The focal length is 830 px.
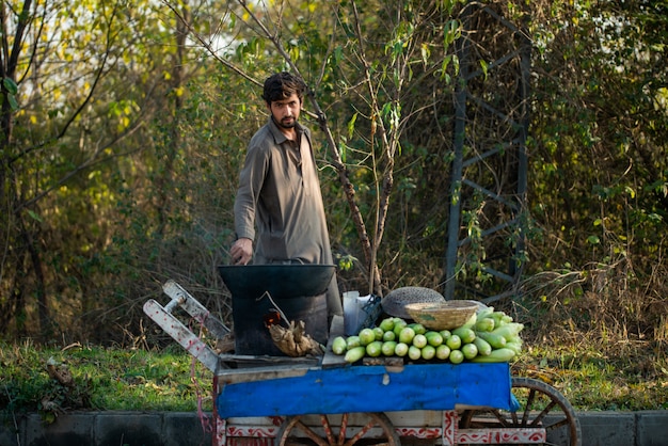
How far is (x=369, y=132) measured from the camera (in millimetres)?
8273

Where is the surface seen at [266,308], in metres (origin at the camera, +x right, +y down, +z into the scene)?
(-0.33, 0.42, 4.12)

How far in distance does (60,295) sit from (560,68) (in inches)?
247

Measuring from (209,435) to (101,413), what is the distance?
734 millimetres

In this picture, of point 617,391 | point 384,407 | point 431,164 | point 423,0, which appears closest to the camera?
point 384,407

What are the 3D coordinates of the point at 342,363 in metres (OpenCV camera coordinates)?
(0.04, 0.66, 3.92)

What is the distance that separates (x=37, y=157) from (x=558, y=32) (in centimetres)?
635

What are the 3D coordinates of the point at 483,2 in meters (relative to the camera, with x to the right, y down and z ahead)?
(1.46, -2.14, 8.10)

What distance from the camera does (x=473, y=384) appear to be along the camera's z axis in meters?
3.86

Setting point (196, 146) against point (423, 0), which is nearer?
point (423, 0)

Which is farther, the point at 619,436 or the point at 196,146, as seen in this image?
the point at 196,146

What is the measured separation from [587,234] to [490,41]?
2148mm

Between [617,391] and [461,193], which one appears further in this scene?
[461,193]

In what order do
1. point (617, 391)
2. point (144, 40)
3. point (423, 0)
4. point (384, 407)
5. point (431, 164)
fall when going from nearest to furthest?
point (384, 407), point (617, 391), point (423, 0), point (431, 164), point (144, 40)

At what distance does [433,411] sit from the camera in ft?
13.2

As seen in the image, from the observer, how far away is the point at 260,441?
4.18 meters

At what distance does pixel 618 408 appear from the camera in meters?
5.63

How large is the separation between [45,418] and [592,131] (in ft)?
18.5

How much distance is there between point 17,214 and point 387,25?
505 centimetres

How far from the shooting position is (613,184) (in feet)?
26.6

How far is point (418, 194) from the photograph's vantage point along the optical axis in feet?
28.0

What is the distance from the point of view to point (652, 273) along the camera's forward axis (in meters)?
7.61

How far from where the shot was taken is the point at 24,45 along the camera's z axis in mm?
10586
